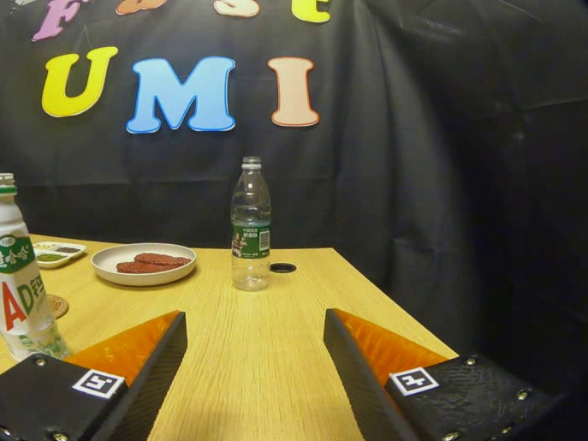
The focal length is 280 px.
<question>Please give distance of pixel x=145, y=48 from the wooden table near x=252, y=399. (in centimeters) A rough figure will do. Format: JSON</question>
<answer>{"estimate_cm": 111}</answer>
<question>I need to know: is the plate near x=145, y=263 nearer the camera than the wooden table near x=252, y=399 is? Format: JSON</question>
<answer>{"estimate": false}</answer>
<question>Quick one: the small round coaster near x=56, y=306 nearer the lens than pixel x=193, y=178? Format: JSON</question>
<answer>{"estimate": true}</answer>
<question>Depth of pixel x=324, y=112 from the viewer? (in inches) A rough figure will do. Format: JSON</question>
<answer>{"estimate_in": 34}</answer>
